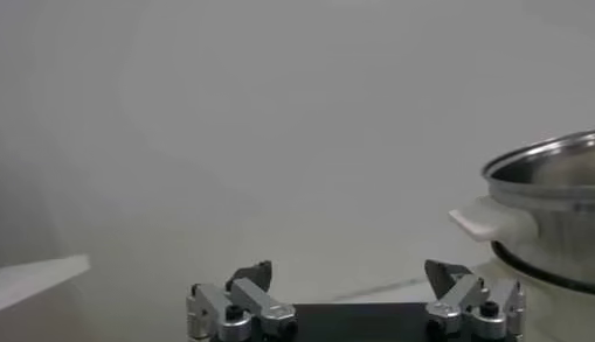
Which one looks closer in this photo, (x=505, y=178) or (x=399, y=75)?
(x=505, y=178)

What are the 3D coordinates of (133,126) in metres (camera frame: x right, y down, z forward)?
(-0.286, -0.077, 0.700)

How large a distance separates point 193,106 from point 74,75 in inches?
8.66

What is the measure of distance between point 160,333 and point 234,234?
0.248 metres

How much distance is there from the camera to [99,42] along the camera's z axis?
688 mm

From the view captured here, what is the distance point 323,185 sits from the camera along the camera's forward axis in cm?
66.2

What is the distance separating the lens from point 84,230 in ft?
2.434

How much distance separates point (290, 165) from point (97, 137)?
350 millimetres

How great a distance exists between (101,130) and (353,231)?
18.96 inches

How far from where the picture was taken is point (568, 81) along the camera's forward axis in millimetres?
582

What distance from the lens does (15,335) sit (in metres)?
0.795

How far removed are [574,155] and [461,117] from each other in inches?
8.57

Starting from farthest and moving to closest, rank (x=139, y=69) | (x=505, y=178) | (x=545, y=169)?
1. (x=139, y=69)
2. (x=545, y=169)
3. (x=505, y=178)

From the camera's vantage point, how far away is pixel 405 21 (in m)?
0.609

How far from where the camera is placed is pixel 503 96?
0.600m

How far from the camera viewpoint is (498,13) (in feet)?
1.923

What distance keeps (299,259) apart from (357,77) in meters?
0.331

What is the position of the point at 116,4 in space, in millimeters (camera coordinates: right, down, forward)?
(-304, -281, 676)

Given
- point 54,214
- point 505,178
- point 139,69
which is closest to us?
point 505,178

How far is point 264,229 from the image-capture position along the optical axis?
0.688m

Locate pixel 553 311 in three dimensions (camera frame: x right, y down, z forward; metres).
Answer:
(0.192, 0.105, 0.270)

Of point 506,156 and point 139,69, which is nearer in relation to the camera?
point 506,156

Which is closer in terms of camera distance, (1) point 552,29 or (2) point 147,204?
(1) point 552,29
